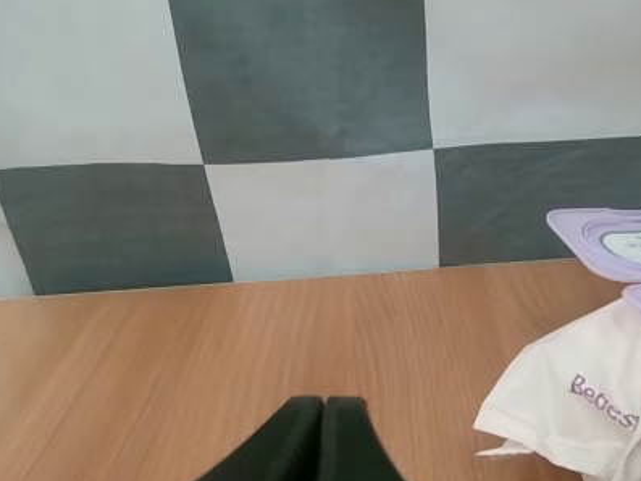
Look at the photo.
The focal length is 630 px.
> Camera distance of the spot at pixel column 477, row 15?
37.7 cm
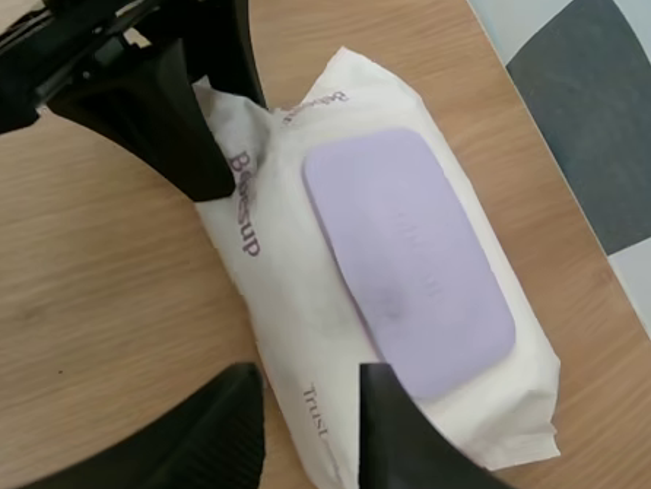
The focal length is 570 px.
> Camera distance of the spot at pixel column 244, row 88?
26.8 cm
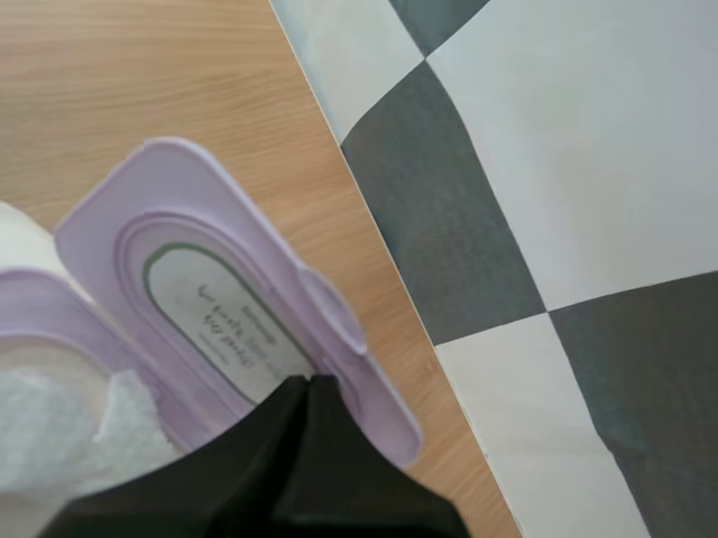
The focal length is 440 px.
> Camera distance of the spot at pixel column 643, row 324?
18.1 cm
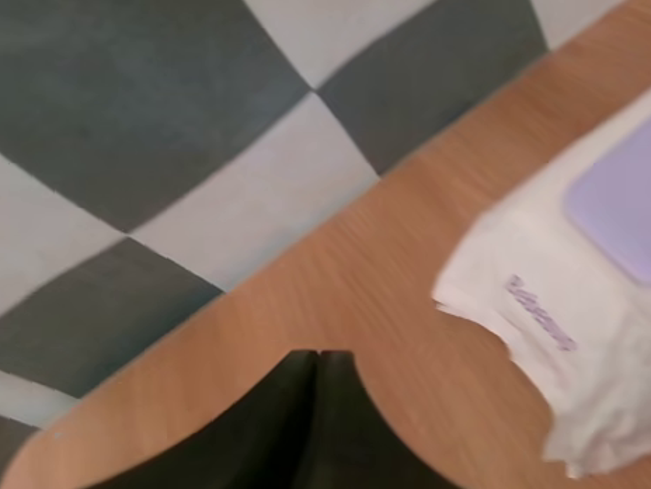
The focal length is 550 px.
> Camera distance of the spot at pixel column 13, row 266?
37.0 cm
